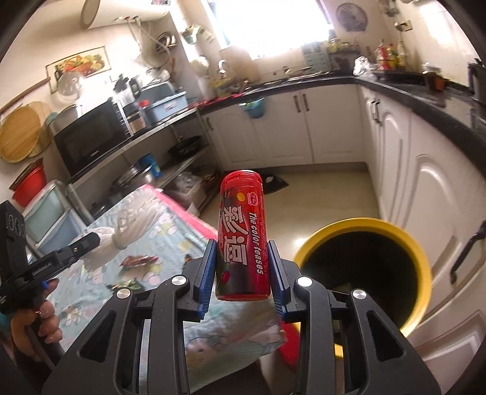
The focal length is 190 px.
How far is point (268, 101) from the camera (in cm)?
119.7
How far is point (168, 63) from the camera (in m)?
1.375
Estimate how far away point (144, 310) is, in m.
0.061
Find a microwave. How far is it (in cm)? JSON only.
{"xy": [91, 137], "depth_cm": 69.0}
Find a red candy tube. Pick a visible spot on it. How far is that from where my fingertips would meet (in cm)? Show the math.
Where the fingertips would meet: at (243, 251), depth ~ 12.9 cm
Red candy tube: at (241, 231), depth ~ 11.0 cm
Forward = object depth - fingertip depth = 11.0 - 12.9 = -1.9 cm
Right of the fingertips ~ -0.1 cm
Down from the fingertips ~ -1.8 cm
Total distance = sqrt(forward**2 + right**2 + down**2) = sqrt((-1.9)**2 + (-0.1)**2 + (-1.8)**2) = 2.6 cm
